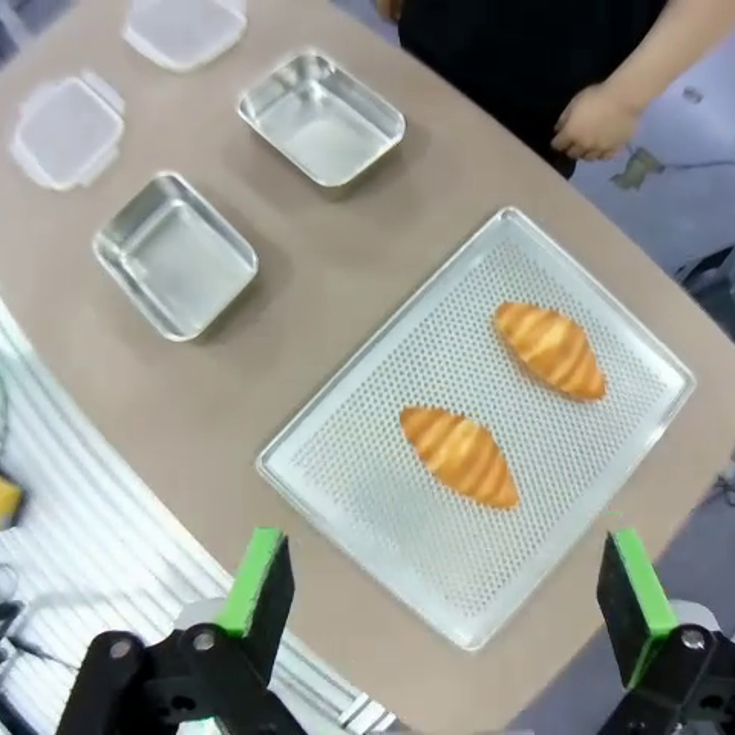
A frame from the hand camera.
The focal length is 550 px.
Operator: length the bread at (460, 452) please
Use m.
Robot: 0.124
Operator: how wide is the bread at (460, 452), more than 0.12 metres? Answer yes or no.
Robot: No.
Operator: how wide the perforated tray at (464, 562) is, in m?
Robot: 0.408
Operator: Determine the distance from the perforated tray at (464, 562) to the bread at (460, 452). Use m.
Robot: 0.126
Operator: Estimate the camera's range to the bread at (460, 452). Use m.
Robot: 0.531
